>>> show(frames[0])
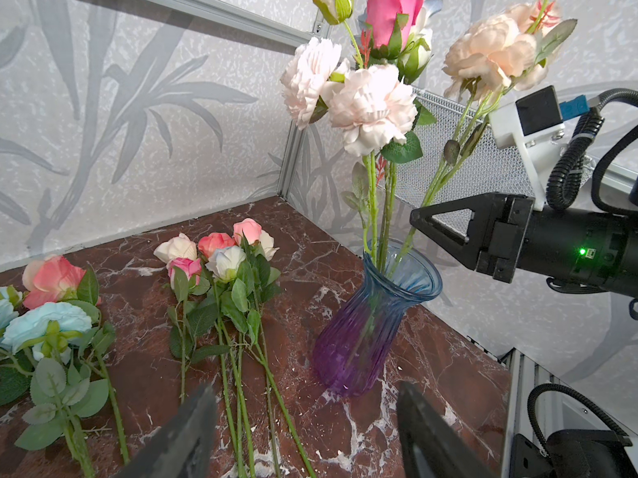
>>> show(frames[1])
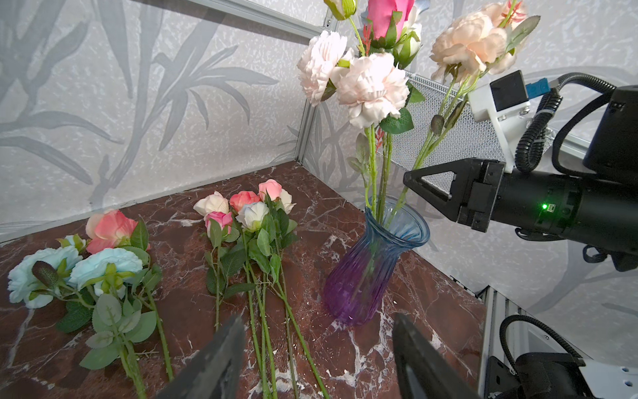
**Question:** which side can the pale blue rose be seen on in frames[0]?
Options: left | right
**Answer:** left

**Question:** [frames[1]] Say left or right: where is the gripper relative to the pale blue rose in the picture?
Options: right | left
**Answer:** right

